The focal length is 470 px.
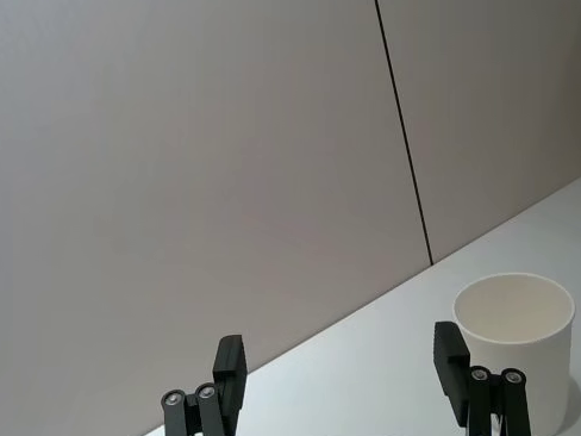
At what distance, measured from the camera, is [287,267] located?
0.531m

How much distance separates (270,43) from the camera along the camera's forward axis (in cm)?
46.5

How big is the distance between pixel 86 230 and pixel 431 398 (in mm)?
348

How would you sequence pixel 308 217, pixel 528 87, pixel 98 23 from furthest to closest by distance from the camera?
pixel 528 87
pixel 308 217
pixel 98 23

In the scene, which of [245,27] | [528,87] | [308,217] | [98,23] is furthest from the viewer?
[528,87]

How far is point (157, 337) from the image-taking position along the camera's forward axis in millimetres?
487

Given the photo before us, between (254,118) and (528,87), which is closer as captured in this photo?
(254,118)

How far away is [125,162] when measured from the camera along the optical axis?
0.436m

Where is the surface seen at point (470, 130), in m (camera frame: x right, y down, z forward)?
(0.238, -0.116, 0.600)

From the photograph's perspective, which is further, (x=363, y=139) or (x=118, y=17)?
(x=363, y=139)

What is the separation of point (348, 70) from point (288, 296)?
261 millimetres

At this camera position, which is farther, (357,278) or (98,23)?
(357,278)

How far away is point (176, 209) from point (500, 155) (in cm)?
44.4

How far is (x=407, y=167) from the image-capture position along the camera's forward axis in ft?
1.875

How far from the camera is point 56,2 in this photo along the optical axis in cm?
38.4

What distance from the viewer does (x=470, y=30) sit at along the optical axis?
562 mm

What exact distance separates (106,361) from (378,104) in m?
0.393

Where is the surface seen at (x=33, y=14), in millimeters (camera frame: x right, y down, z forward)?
(-207, -164, 379)

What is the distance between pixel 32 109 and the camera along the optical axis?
39.5 cm

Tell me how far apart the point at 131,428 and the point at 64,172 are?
0.874 ft

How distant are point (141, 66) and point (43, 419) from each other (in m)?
0.338

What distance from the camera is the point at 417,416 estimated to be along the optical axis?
416 mm

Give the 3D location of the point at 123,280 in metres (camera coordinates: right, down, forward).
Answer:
(-0.158, 0.059, 0.460)
